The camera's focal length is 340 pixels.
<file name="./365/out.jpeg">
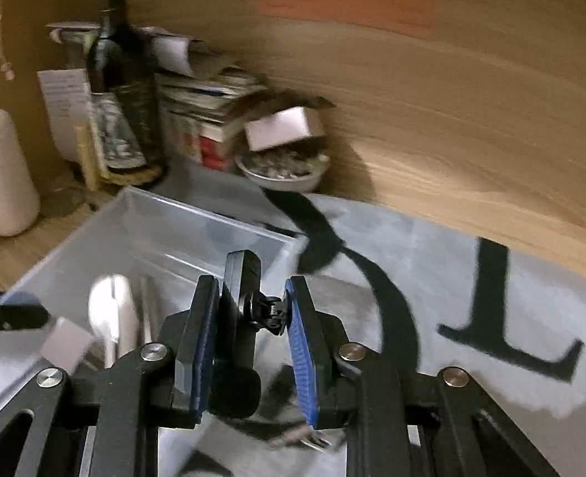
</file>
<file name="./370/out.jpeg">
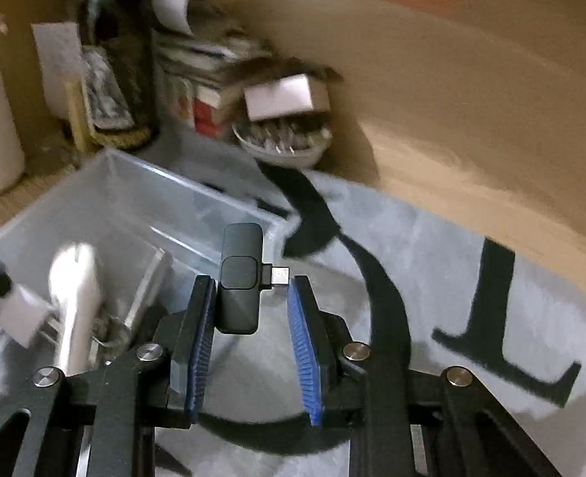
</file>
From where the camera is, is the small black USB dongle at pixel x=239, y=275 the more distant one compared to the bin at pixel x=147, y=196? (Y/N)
N
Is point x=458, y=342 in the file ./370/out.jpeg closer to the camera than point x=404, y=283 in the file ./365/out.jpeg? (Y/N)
Y
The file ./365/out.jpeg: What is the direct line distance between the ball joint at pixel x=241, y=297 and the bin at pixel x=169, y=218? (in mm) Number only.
191
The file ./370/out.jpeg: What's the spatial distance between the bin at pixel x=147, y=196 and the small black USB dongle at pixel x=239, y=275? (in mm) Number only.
164
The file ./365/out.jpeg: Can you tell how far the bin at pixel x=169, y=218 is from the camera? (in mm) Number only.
278
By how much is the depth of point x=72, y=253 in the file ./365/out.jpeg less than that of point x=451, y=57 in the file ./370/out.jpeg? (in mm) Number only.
56
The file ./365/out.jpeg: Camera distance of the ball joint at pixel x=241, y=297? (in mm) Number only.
112
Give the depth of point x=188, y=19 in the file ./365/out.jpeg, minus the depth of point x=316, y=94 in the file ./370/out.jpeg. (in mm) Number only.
57
